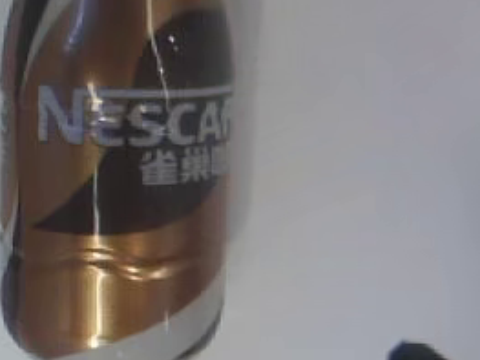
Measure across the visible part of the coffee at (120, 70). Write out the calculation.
Real span ≈ 5.4 cm
Edge pixels: (0, 70), (232, 70)
Apparent span = 232 − 0 = 232 px
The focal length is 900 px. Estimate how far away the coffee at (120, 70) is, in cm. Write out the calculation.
Distance = focal length × real span ÷ apparent span = 900 × 5.4 ÷ 232 = 20.9 cm
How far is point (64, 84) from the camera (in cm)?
19.6
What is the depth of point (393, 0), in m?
0.240
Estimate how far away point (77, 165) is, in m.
0.198
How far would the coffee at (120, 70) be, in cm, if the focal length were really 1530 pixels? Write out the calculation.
Distance = focal length × real span ÷ apparent span = 1530 × 5.4 ÷ 232 = 35.6 cm
